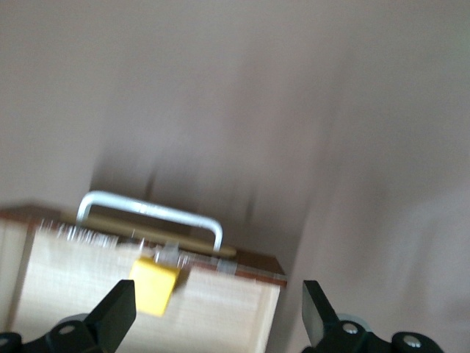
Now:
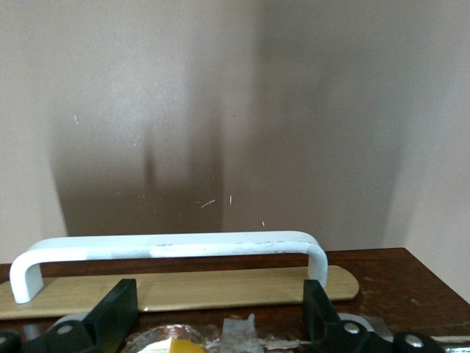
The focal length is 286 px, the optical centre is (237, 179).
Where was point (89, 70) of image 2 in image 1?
[129, 152]
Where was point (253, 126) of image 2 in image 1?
[210, 205]
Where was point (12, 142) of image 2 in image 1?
[72, 178]
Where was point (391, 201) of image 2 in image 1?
[289, 275]
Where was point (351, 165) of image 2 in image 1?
[265, 243]
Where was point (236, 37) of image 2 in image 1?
[211, 155]
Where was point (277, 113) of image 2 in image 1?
[225, 201]
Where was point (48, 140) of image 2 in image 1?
[92, 182]
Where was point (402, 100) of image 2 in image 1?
[300, 211]
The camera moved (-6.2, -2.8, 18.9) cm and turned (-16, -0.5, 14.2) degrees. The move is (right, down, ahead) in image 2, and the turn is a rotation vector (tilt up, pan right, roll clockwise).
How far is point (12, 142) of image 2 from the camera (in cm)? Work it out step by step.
In image 1: (72, 178)
Lens distortion: small
Without the rotation = (72, 178) rotated by (16, 0.5, -14.2) degrees = (67, 139)
Disparity in x = 67 - 12 = 55 px
Pixels from centre = 67 - 237 = -170 px
Depth = (focal length · move right - pixels from centre · move ahead) / disparity = (286 · (-6.2) - (-170) · 18.9) / 55 = (-1773.2 - (-3213)) / 55 = 1439.8 / 55 = 26.2 cm
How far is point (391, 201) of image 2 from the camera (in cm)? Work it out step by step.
In image 1: (289, 275)
Lens distortion: small
Without the rotation = (289, 275) rotated by (16, 0.5, -14.2) degrees = (301, 178)
Disparity in x = 301 - 391 = -90 px
Pixels from centre = 301 - 237 = 64 px
Depth = (focal length · move right - pixels from centre · move ahead) / disparity = (286 · (-6.2) - 64 · 18.9) / (-90) = (-1773.2 - 1209.6) / (-90) = -2982.8 / (-90) = 33.1 cm
